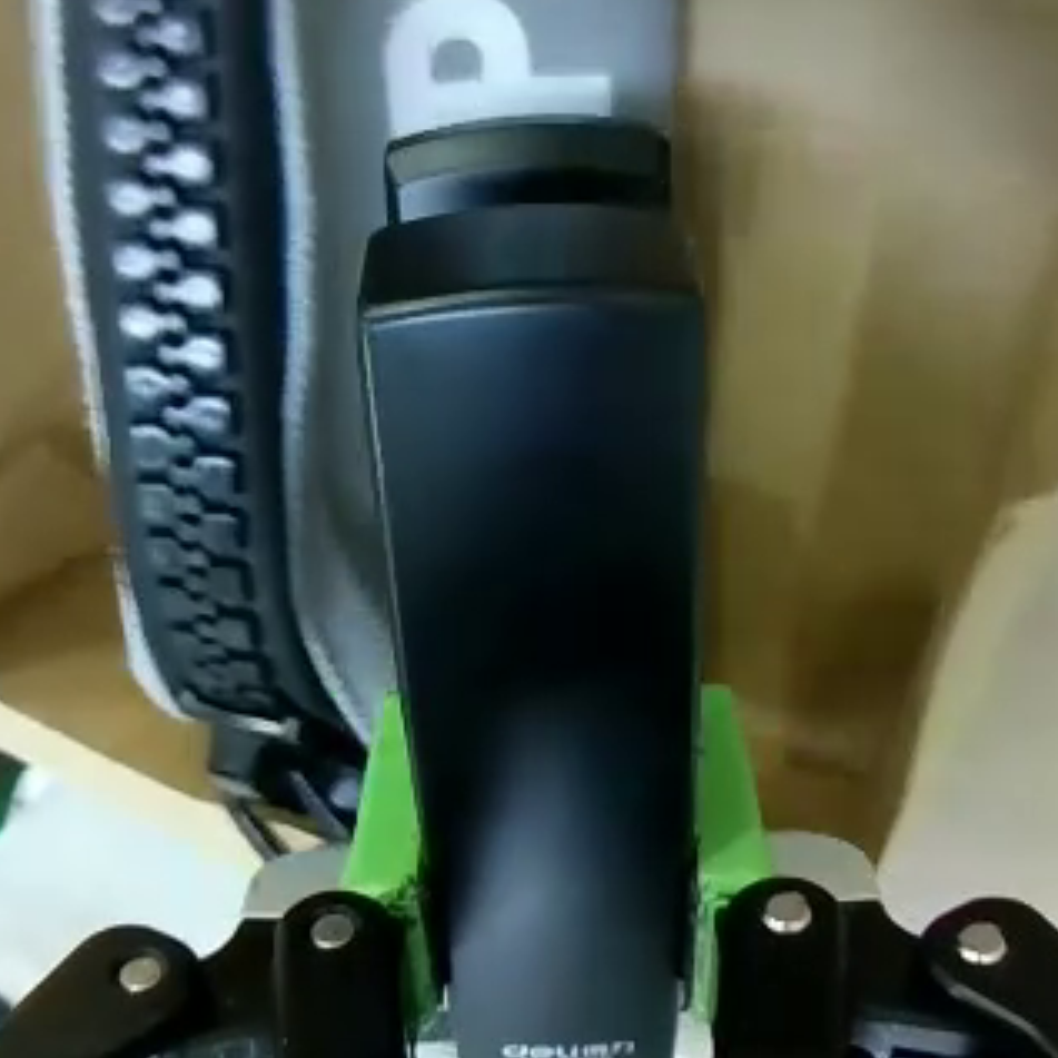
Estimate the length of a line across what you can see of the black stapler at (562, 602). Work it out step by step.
Actual size ≈ 2.7 cm
Endpoints: (391, 613), (694, 594)
Size in pixels = √((694 - 391)² + (613 - 594)²) = 304 px
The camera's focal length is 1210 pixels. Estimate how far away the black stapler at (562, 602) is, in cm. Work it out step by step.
Depth = focal length · actual size / size in pixels = 1210 · 2.7 / 304 = 10.7 cm
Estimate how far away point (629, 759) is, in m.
0.112
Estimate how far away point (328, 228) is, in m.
0.152
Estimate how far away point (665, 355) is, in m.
0.098
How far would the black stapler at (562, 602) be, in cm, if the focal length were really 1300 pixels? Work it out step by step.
Depth = focal length · actual size / size in pixels = 1300 · 2.7 / 304 = 11.5 cm
